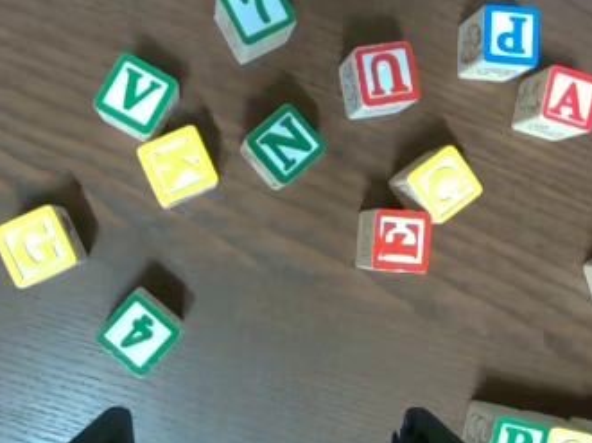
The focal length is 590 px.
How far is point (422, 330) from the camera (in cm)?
32.0
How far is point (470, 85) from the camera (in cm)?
32.4
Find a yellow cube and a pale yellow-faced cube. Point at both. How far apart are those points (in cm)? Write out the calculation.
Yellow cube: at (38, 244), depth ≈ 26.7 cm
Pale yellow-faced cube: at (174, 155), depth ≈ 27.5 cm
Offset in the image plane ≈ 7.5 cm
Depth offset = 27.5 - 26.7 = 0.8 cm
Straight-line distance = sqrt(offset in the image plane^2 + depth offset^2) = sqrt(7.5^2 + 0.8^2) = 7.5 cm
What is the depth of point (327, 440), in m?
0.314
